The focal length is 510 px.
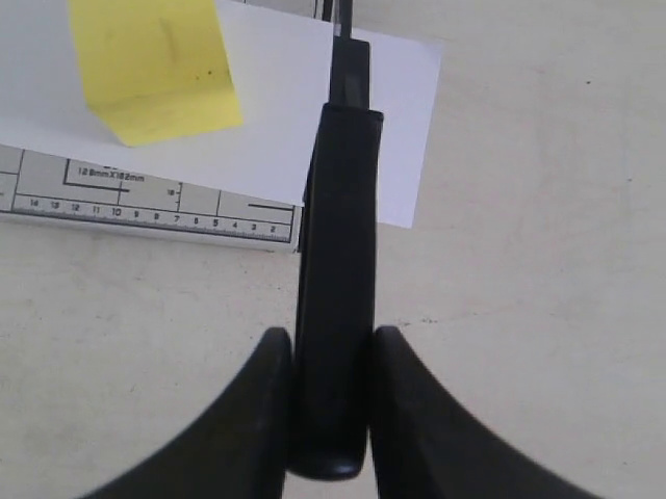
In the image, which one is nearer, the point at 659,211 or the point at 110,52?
the point at 110,52

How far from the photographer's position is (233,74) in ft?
0.88

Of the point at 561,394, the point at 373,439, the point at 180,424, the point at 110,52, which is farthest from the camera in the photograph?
the point at 561,394

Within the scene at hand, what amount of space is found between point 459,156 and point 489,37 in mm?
79

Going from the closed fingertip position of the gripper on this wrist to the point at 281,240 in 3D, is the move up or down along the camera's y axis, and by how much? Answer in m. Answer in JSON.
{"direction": "up", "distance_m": 0.025}

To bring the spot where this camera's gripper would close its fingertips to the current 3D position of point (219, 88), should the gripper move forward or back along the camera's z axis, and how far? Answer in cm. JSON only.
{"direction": "forward", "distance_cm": 9.7}

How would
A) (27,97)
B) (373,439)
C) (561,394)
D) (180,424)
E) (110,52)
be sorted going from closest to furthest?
(373,439)
(110,52)
(27,97)
(180,424)
(561,394)

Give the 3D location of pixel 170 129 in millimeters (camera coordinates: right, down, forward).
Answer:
(-77, -47, 247)

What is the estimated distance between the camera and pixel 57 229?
0.28 m

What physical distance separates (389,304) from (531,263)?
90 millimetres

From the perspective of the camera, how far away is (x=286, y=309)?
0.29m

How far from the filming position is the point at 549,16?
32.9cm

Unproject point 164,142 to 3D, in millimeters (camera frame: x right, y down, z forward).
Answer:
(-85, -43, 262)

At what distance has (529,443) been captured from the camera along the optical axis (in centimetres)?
29.8

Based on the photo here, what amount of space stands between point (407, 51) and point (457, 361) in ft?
0.62

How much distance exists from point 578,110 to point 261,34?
7.87 inches

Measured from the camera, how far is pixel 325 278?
107 millimetres

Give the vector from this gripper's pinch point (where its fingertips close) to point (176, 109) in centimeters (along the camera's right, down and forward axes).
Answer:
(-6.8, -8.4, 10.6)

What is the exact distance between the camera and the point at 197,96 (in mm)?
217

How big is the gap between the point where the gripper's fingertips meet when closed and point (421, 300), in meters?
0.19

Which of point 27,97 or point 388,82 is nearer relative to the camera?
point 27,97

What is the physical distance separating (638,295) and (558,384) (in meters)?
0.07

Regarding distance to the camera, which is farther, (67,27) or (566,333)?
(566,333)

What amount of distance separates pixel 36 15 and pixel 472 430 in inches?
11.39

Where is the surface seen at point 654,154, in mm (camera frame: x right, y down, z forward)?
(202, -46, 325)

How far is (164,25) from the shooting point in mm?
210

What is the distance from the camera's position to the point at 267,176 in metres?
0.27
